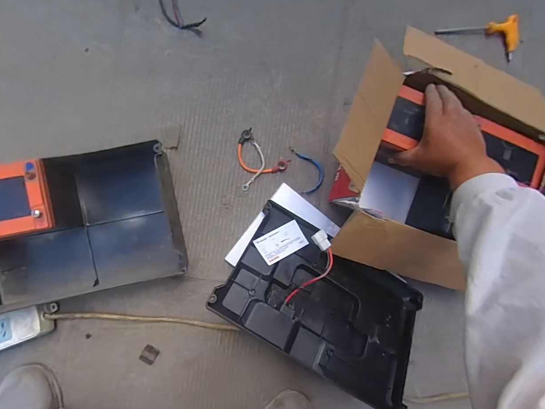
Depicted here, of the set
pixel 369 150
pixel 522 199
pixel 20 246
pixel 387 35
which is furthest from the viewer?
pixel 387 35

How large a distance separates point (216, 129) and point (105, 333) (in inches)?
16.03

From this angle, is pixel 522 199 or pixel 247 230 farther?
pixel 247 230

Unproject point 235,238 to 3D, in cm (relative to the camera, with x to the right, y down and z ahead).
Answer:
(-6.7, 6.1, 52.3)

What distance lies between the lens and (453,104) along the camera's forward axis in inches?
16.82

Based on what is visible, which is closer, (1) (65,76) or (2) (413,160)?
(2) (413,160)

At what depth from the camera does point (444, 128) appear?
15.87 inches

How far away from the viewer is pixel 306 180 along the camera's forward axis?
0.540m

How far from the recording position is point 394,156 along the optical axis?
46.9cm

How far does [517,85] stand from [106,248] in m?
0.747

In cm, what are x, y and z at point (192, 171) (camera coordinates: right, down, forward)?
(-14.5, -6.0, 51.6)

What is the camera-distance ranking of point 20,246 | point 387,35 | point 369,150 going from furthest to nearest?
point 387,35 → point 20,246 → point 369,150

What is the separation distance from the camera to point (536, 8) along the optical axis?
23.65 inches

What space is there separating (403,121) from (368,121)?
4.36 inches

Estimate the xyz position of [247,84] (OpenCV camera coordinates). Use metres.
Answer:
(-0.046, -0.223, 0.531)

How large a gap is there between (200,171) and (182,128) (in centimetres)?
8.5

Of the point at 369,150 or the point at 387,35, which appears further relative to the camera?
the point at 387,35

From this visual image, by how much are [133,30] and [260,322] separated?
54.7cm

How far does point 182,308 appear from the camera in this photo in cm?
50.9

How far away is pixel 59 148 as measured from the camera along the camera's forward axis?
0.487 meters

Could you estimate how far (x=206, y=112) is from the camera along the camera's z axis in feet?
1.720

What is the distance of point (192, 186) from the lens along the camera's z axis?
0.516 meters

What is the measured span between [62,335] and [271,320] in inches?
14.28
